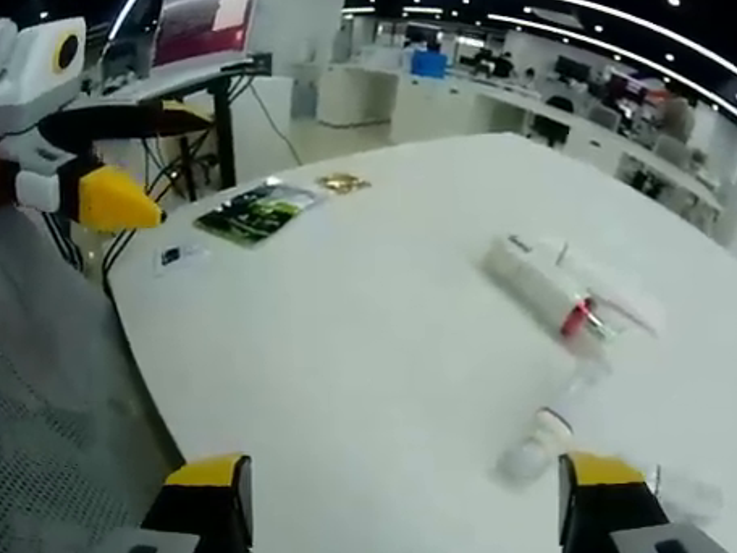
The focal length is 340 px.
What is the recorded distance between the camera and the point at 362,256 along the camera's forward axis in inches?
14.25

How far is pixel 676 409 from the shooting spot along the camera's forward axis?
0.214 m

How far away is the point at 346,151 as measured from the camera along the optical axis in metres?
2.921

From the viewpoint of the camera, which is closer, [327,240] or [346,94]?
[327,240]

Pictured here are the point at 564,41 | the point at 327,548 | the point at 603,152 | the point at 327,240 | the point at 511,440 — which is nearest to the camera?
the point at 327,548

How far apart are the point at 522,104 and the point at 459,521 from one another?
2895 millimetres

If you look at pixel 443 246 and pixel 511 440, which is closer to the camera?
pixel 511 440

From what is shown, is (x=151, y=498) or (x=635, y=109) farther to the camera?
(x=635, y=109)

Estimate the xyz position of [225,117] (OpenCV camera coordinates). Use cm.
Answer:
(-31.9, -35.3, 65.0)

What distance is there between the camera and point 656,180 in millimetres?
2948

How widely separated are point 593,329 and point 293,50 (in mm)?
4735

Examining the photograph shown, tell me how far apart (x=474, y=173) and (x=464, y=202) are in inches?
5.94

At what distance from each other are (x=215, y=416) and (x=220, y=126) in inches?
25.99

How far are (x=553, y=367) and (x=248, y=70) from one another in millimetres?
554

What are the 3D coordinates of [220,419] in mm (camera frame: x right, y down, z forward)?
(-104, 94, 204)

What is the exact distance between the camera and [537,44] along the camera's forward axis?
161.86 inches

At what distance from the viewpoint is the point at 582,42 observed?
3680mm

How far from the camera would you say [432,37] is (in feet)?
14.362

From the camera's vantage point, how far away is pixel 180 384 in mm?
221

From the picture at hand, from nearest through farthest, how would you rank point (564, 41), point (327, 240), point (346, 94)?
point (327, 240)
point (346, 94)
point (564, 41)

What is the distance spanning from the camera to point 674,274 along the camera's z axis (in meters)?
0.426

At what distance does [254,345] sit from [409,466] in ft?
0.490

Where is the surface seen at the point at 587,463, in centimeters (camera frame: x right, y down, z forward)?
(7.1, 6.0, 8.2)
